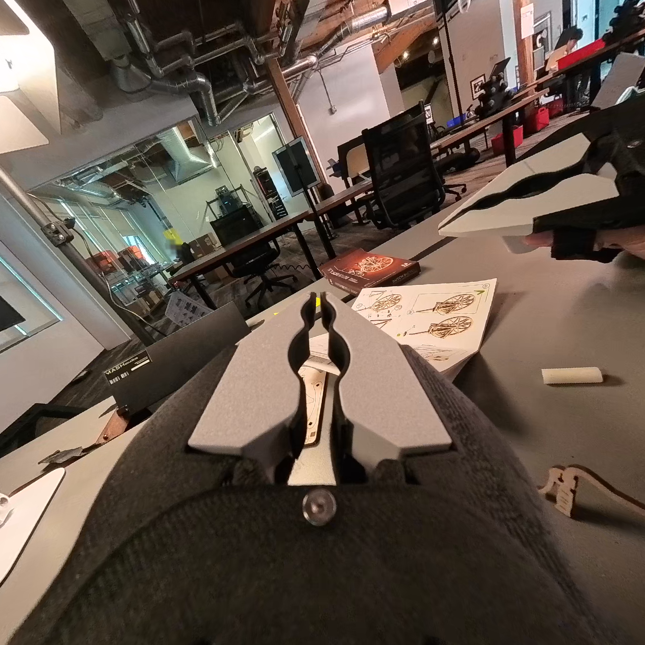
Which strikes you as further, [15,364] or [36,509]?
[15,364]

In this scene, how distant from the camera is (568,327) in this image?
20.8 centimetres

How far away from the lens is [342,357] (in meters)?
0.10

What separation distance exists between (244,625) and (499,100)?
375.6 cm

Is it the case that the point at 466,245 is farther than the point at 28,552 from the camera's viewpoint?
Yes

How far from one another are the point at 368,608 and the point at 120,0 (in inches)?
179.93

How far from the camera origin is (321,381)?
0.908 feet

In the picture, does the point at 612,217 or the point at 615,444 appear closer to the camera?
the point at 615,444

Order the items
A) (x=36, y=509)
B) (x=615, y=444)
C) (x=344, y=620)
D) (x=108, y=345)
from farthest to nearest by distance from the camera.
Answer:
(x=108, y=345) → (x=36, y=509) → (x=615, y=444) → (x=344, y=620)

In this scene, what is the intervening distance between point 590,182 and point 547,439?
0.16 meters

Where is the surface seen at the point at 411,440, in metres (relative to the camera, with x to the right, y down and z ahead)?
(0.022, 0.029, 0.066)

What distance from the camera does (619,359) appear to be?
17.1 centimetres

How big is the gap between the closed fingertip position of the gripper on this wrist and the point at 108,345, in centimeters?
573.6

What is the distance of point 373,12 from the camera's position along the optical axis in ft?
14.80

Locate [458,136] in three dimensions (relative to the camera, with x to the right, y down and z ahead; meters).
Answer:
(1.166, -1.588, 2.316)

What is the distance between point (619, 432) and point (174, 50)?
18.051 feet

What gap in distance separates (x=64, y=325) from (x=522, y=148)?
7.46 m

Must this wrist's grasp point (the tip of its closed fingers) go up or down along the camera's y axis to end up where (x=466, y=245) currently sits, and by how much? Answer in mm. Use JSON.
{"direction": "up", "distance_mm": 103}

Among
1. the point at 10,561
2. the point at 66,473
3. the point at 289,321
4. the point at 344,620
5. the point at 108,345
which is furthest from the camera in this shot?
the point at 108,345

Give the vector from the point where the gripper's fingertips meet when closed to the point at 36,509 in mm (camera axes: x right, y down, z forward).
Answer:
(-316, 221, 146)

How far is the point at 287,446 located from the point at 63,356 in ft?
16.82

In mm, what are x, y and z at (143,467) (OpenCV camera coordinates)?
(-40, 32, 60)

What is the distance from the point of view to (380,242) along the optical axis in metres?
3.17

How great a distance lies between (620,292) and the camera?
21.5cm

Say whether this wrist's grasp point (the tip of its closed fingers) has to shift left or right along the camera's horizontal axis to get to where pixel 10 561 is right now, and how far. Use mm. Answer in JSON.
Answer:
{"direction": "left", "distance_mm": 285}

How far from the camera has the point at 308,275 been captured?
3.24m

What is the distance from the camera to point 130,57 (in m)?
3.28
